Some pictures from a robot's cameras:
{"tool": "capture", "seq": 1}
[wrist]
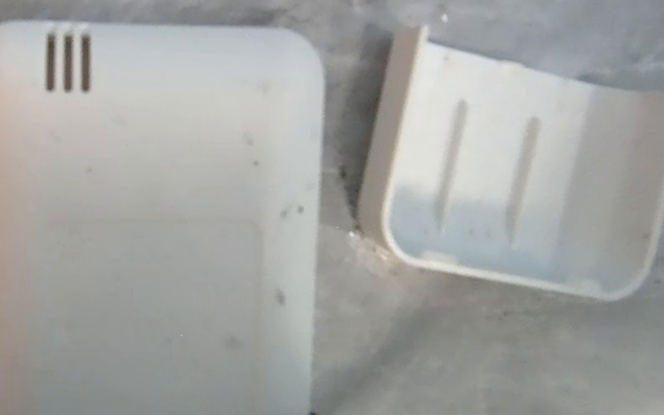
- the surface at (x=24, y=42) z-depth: 67 mm
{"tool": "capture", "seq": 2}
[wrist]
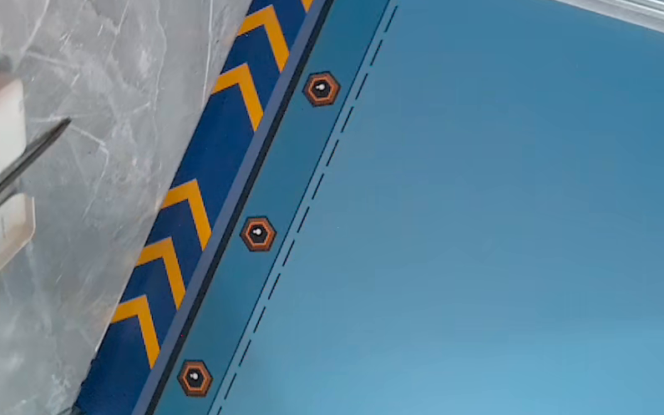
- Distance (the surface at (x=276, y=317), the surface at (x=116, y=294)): 214 mm
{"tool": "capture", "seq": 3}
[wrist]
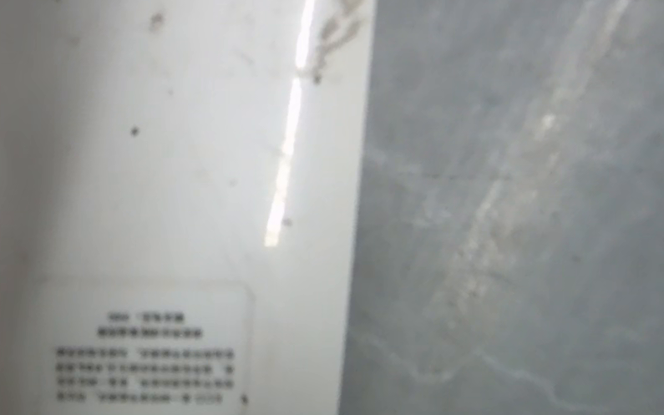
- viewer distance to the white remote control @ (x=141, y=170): 63 mm
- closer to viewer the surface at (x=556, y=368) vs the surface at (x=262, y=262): the surface at (x=262, y=262)
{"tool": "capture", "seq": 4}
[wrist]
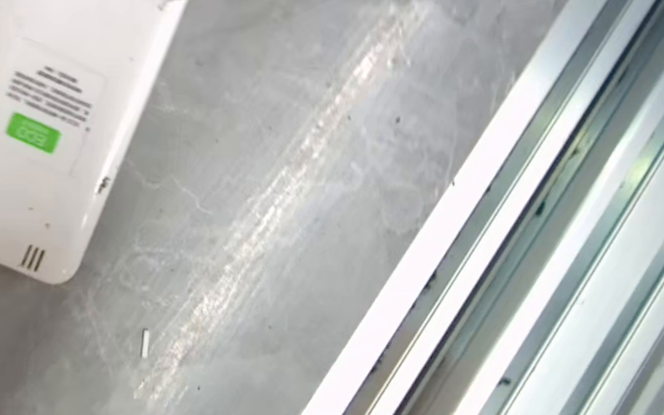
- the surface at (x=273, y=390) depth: 212 mm
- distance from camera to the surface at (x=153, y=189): 183 mm
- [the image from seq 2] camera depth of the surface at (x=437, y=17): 767 mm
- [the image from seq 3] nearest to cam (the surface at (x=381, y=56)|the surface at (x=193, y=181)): the surface at (x=193, y=181)
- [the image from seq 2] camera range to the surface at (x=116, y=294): 632 mm
